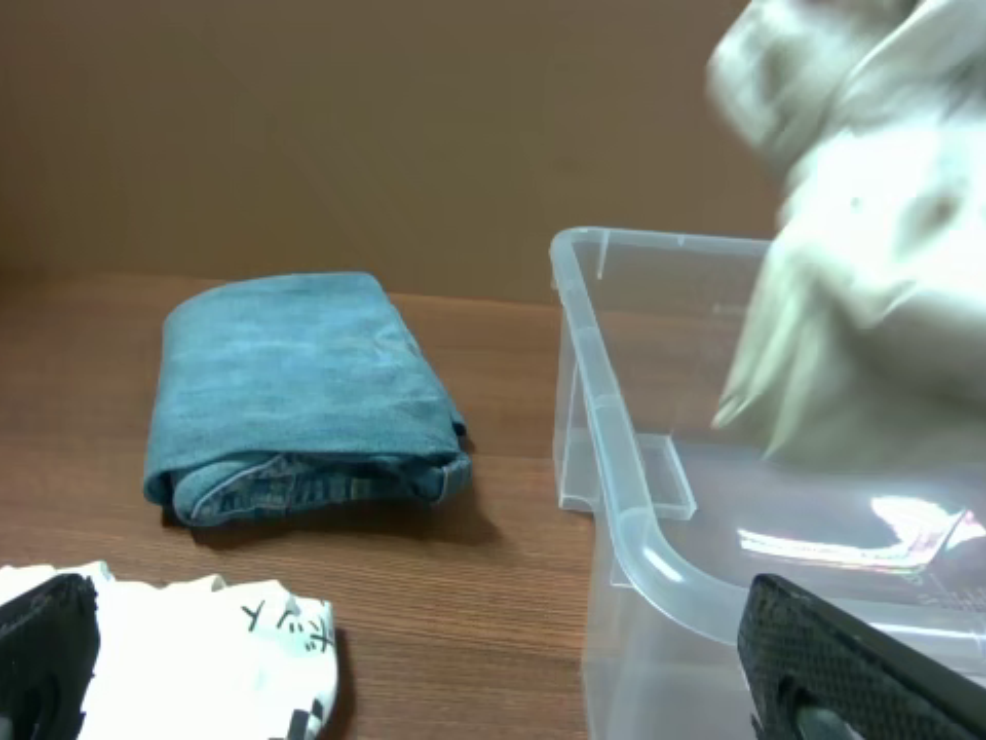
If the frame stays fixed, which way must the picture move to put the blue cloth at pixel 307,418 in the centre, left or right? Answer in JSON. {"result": "right"}
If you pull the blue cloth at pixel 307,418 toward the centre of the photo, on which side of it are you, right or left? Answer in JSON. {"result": "right"}
